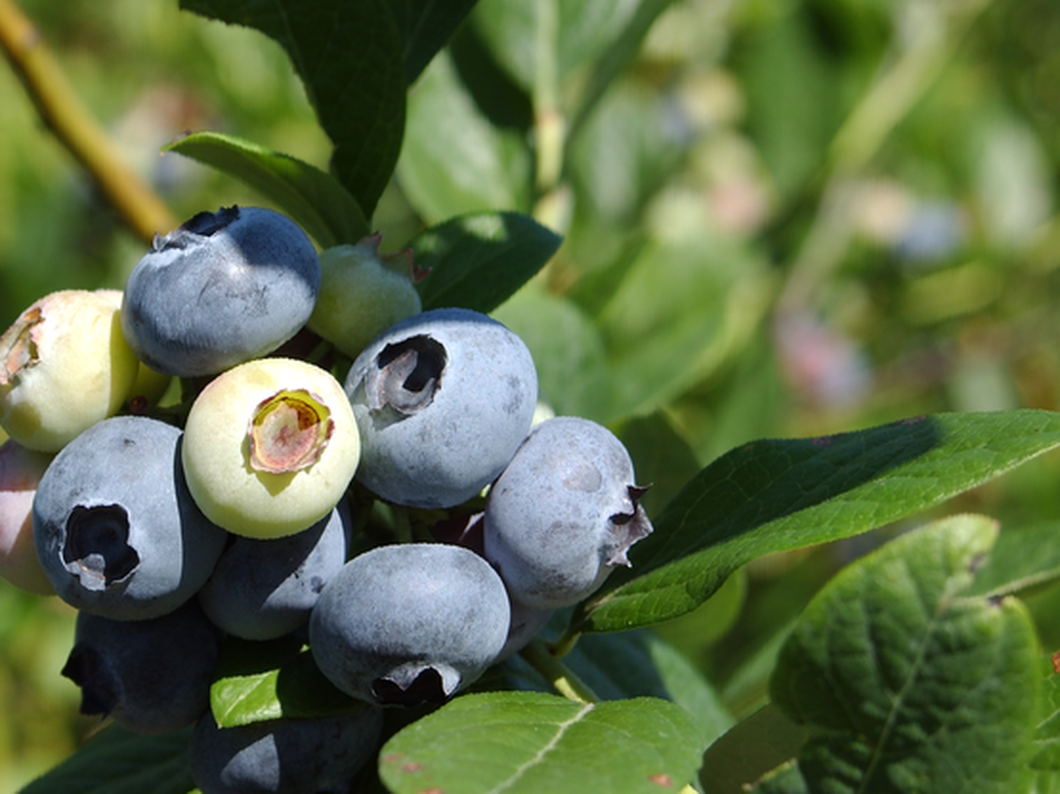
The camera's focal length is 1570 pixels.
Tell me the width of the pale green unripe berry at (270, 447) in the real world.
approximately 1.4 cm
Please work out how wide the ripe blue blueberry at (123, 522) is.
approximately 1.5 cm
